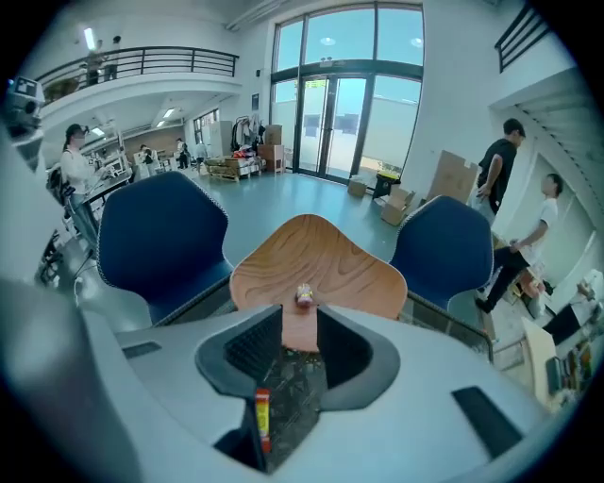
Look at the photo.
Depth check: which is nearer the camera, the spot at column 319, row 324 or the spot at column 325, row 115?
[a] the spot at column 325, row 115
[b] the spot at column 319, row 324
b

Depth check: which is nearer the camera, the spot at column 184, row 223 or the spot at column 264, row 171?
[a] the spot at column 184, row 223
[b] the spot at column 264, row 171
a

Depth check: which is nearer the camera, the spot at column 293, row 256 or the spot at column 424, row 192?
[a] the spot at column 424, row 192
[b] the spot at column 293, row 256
b

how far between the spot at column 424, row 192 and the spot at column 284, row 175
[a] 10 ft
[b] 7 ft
a

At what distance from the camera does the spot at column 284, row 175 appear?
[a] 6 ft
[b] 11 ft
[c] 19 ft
b

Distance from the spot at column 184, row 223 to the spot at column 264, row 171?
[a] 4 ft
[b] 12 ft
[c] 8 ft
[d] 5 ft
b

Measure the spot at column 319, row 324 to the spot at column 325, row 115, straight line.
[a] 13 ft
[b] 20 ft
a

